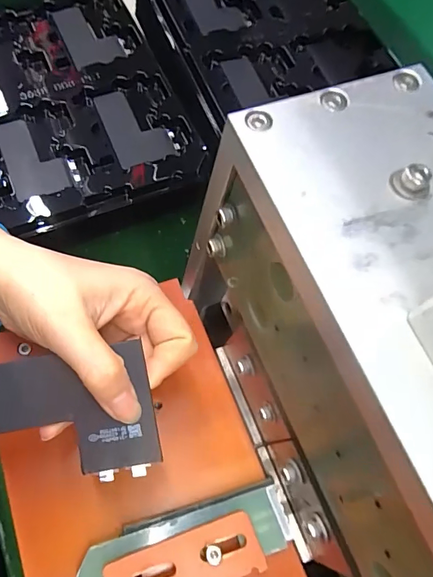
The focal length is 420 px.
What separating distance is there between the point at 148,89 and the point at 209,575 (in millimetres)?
430

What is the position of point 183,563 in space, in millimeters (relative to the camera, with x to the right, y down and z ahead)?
(-18, 139, 199)

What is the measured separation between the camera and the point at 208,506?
0.214 metres

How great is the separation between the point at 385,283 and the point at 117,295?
11.5 centimetres

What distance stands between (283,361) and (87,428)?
9.2cm

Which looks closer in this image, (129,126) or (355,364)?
(355,364)

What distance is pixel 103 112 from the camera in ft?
1.371

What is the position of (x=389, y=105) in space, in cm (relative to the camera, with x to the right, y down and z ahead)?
(5.8, -6.4, 17.4)

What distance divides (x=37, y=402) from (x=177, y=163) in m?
0.279

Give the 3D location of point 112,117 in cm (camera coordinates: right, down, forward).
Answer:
(-11.1, -16.9, 41.9)

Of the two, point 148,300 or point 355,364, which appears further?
point 148,300

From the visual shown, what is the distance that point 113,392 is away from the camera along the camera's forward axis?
172 mm

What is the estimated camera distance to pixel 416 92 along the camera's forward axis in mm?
179

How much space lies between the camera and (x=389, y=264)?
0.476 feet

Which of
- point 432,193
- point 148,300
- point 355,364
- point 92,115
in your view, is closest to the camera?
point 355,364

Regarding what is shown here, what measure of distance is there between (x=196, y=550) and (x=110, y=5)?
21.27 inches

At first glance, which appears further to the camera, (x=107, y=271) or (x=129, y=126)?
(x=129, y=126)

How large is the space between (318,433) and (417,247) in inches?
2.99

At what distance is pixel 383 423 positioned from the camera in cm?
12.4

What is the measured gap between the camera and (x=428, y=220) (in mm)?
155

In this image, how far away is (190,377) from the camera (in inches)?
10.07

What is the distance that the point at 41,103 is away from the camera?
40.4 centimetres

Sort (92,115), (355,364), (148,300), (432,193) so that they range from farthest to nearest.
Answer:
(92,115) → (148,300) → (432,193) → (355,364)
